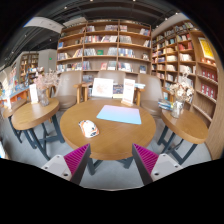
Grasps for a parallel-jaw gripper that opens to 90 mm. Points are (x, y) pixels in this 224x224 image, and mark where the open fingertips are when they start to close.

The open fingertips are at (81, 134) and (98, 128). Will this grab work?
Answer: Yes

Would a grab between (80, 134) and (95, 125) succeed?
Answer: Yes

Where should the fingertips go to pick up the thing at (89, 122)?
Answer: [[79, 132], [97, 127]]

